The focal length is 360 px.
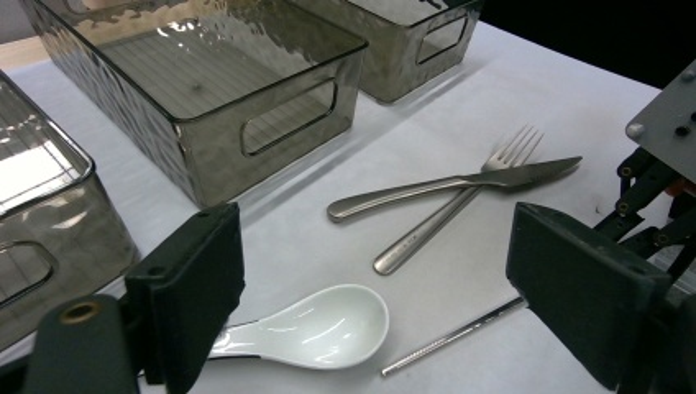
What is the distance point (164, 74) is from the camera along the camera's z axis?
1.090 ft

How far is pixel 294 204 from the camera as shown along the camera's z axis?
252mm

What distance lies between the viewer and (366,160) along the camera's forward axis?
11.42 inches

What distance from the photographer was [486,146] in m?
0.32

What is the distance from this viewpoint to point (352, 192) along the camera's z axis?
26.5 cm

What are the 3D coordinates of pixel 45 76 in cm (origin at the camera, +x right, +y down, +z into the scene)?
(-27.0, -10.8, 31.5)

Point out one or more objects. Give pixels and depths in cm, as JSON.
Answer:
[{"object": "white ceramic spoon", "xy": [317, 325], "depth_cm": 19.2}]

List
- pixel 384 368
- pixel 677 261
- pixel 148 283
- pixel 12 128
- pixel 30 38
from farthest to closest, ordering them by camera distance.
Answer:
1. pixel 30 38
2. pixel 12 128
3. pixel 677 261
4. pixel 384 368
5. pixel 148 283

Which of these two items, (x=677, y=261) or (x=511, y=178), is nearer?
(x=677, y=261)

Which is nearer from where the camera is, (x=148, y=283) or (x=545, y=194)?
(x=148, y=283)

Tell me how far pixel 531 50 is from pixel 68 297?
0.54m

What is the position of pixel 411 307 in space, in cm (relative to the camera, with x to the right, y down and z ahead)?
(3.7, 6.5, 21.0)

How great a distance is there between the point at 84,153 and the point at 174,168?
2.74 inches

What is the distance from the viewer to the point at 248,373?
0.18 meters

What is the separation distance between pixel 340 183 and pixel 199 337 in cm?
20.3

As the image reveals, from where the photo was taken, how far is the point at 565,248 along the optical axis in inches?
2.97

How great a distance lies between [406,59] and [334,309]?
0.23 m

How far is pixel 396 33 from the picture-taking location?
0.29 m
